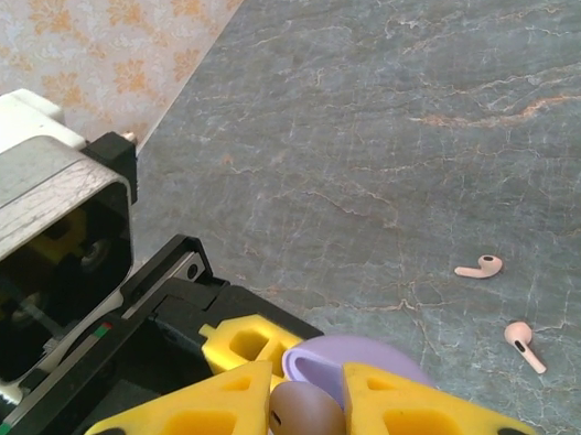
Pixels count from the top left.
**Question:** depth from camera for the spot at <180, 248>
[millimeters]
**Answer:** 168

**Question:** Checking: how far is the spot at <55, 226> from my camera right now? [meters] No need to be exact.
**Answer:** 0.09

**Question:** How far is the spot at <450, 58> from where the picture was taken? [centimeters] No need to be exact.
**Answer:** 39

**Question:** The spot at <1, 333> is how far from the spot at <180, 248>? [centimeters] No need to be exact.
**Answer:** 8

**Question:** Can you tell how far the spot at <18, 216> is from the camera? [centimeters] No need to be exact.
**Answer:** 8

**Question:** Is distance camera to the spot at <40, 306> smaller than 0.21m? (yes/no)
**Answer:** yes

